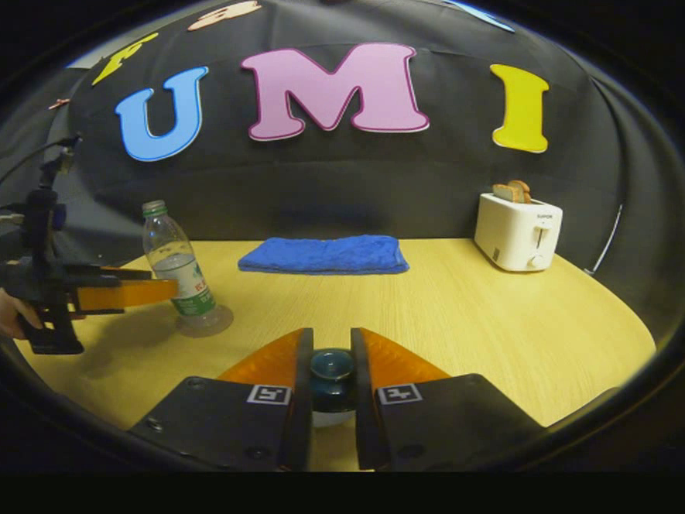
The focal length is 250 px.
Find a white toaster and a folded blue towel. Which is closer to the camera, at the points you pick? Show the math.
White toaster: pixel (518, 232), depth ≈ 37.2 cm
Folded blue towel: pixel (323, 256), depth ≈ 54.2 cm
Compare the depths: 37.2 < 54.2
Answer: white toaster
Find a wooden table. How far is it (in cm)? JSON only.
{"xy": [453, 320], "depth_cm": 31.6}
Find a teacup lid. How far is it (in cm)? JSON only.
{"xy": [332, 368], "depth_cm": 10.3}
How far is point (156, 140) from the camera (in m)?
0.512
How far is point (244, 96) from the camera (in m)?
0.464
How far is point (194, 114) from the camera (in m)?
0.481
